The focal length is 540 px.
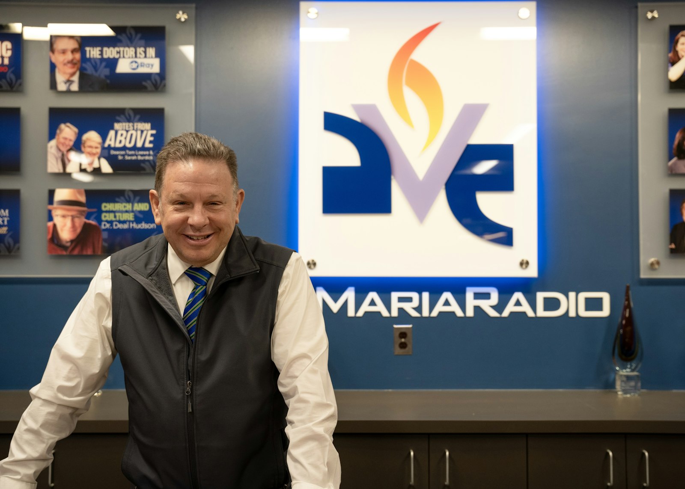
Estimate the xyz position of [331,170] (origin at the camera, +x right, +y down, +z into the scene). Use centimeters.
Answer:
(-5, -34, 250)

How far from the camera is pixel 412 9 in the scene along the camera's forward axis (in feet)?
8.30

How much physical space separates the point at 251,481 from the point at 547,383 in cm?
157

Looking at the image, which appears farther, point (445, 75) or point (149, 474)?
point (445, 75)

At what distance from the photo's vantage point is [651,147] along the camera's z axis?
2.51 m

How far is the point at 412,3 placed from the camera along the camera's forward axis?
2533mm

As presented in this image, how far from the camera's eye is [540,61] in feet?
8.35

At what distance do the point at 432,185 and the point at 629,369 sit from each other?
121 centimetres

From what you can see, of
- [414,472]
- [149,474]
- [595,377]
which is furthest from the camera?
[595,377]

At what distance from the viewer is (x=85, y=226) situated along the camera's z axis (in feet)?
8.19

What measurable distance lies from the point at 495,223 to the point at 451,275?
1.02ft

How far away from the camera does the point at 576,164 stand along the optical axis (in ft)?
8.29

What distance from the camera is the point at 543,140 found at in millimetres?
2533

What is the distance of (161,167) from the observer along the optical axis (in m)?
1.50

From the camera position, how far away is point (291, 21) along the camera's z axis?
2.55 metres

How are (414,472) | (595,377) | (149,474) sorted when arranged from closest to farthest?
(149,474)
(414,472)
(595,377)

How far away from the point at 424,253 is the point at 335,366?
665 mm

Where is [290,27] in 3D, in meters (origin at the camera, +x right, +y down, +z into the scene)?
(-0.24, -1.02, 2.55)

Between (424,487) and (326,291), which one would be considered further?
(326,291)

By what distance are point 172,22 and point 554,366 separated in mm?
2385

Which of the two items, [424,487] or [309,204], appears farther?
[309,204]

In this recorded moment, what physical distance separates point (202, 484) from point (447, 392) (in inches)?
52.9

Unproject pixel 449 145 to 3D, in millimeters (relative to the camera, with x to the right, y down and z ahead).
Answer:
(494, -458, 2506)
